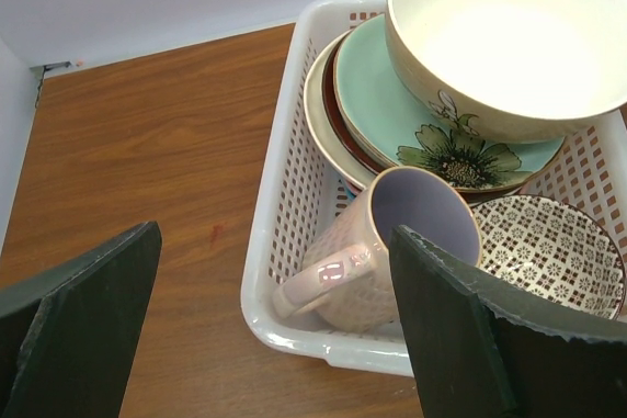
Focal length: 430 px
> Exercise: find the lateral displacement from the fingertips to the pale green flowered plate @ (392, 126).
right: 8.9 centimeters
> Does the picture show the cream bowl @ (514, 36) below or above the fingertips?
above
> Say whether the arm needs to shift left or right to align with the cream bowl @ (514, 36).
right
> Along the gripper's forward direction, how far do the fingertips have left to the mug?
approx. 3.6 centimeters
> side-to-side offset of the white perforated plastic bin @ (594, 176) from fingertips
right: 23.3 centimeters
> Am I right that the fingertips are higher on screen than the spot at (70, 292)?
yes
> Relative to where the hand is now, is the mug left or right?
right
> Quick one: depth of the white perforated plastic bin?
approx. 31.7 centimeters
